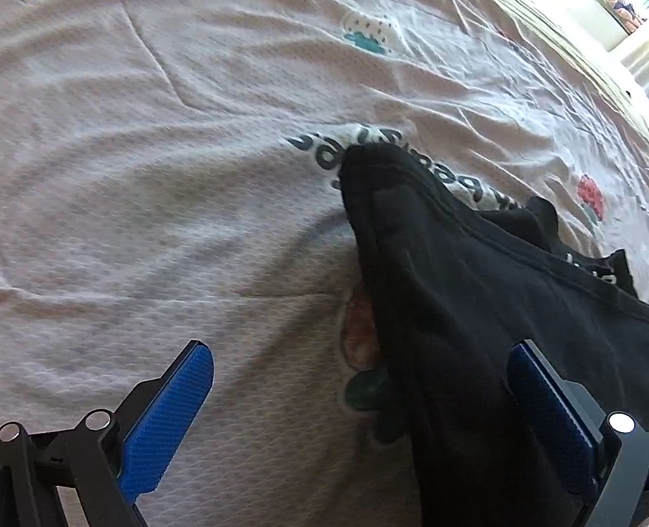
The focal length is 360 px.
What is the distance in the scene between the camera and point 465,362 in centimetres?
12.2

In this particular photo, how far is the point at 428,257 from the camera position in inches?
5.94

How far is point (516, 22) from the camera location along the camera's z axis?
1.372ft

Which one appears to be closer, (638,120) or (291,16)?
(291,16)

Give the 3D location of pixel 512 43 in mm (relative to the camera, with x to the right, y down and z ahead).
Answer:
(253, -302, 383)

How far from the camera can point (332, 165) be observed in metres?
0.19

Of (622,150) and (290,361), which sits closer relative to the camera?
(290,361)

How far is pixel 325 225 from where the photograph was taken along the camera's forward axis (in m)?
0.18

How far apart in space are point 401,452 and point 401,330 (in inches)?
2.39

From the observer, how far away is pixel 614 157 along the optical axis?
1.318 ft

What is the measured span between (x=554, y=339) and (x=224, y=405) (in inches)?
7.15

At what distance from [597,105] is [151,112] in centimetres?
68.1

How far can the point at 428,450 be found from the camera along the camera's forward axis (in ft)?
0.36

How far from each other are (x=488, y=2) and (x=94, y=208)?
56.9 centimetres

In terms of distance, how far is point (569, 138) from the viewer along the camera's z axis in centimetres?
35.2

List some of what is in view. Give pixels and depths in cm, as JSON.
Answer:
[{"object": "small black garment", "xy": [482, 305], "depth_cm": 15.9}, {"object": "printed pink bedsheet", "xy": [123, 166], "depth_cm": 14.6}]

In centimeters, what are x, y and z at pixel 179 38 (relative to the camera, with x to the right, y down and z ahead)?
(-9.7, -14.3, 18.9)

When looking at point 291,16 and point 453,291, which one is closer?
point 453,291
